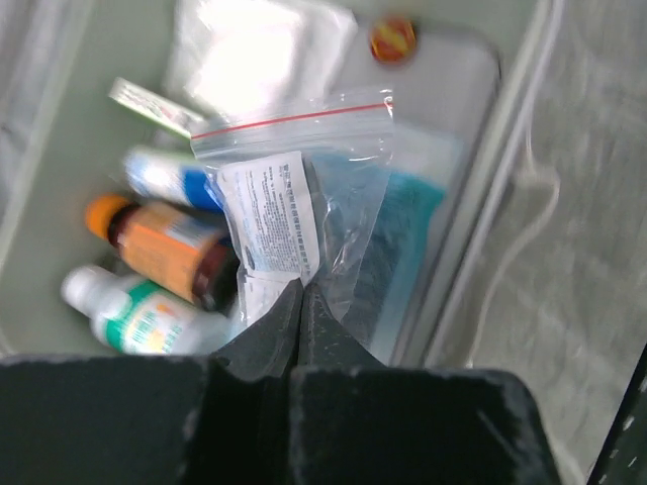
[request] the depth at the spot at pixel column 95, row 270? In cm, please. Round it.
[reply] That's 24 cm.
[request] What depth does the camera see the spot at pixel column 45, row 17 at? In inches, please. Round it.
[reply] Maybe 8 in.
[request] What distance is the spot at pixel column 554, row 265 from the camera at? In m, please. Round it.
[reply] 0.20 m, roughly.
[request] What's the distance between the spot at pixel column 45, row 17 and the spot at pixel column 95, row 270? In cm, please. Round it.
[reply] That's roughly 14 cm.
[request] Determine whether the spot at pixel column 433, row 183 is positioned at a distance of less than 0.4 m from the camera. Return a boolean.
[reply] True
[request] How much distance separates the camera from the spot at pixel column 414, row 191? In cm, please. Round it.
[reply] I'd estimate 20 cm.
